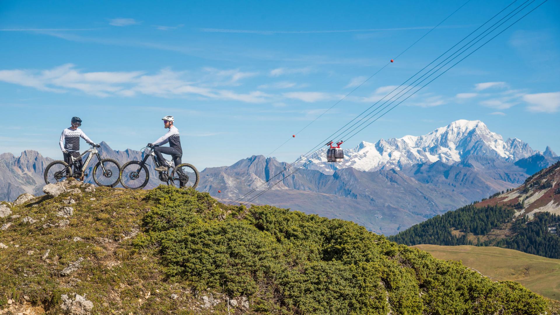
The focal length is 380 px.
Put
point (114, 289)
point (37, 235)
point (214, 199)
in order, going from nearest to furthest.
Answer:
point (114, 289) → point (37, 235) → point (214, 199)

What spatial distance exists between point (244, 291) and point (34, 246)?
38.1 ft

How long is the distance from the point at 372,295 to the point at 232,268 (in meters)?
7.99

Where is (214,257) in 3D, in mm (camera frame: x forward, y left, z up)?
(20906, 3604, -5457)

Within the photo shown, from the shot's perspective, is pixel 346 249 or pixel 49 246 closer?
pixel 49 246

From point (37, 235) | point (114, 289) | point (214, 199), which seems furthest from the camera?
point (214, 199)

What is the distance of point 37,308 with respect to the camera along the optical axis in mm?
16500

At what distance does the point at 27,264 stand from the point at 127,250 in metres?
4.69

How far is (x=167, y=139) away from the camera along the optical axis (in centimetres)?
2667

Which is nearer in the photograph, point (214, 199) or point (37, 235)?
point (37, 235)

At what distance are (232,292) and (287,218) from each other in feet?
34.1

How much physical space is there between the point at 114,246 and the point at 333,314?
1281 cm

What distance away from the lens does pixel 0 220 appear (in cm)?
2419

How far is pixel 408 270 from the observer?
25.1 m

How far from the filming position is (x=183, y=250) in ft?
70.2

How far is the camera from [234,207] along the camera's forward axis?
3047cm

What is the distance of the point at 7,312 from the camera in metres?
15.7

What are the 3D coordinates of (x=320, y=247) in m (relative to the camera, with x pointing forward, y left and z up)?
(27.02, -2.84, -6.35)

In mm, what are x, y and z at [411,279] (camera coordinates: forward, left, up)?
(24000, -8283, -7659)

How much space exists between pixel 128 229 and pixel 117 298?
5.99 meters

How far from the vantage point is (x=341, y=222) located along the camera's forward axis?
30.5 m

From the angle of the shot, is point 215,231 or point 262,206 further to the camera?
point 262,206

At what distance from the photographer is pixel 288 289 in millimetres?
20641
